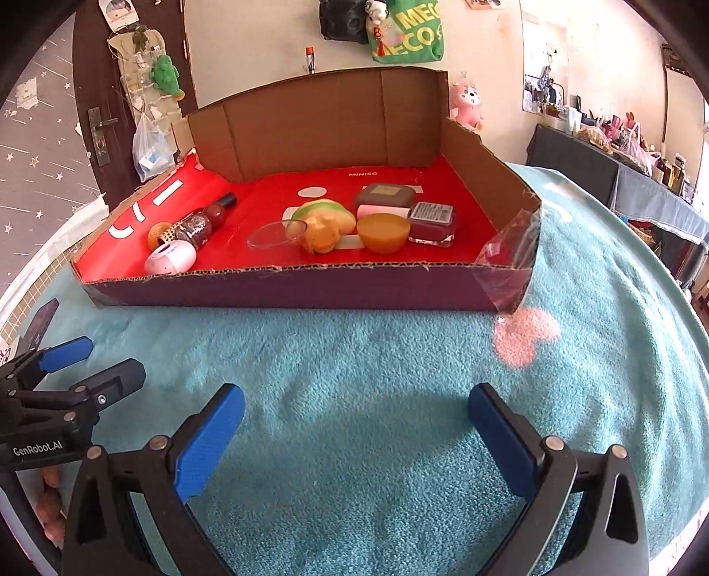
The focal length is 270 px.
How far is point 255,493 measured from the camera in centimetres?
8.8

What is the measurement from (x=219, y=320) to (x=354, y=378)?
9.7 cm

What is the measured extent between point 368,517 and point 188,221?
25.9 cm

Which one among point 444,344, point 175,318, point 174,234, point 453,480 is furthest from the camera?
point 174,234

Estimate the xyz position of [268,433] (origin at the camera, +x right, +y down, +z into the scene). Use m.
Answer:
(-0.039, 0.056, 0.108)

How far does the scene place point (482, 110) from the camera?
0.988 meters

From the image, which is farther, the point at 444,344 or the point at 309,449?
the point at 444,344

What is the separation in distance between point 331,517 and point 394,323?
0.102m

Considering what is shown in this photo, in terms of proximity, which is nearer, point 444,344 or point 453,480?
point 453,480

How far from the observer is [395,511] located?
0.081 metres

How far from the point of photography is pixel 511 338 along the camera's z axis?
0.130 meters

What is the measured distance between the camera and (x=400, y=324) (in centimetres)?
14.6

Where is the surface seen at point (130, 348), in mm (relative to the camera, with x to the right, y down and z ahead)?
(-165, 30, 147)

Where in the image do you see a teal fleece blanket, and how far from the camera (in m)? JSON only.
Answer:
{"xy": [377, 355], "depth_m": 0.134}

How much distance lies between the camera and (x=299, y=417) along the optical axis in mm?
113

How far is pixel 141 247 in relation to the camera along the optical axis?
0.736 ft

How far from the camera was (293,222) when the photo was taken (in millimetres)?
165

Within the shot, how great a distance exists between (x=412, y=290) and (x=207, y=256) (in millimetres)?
178
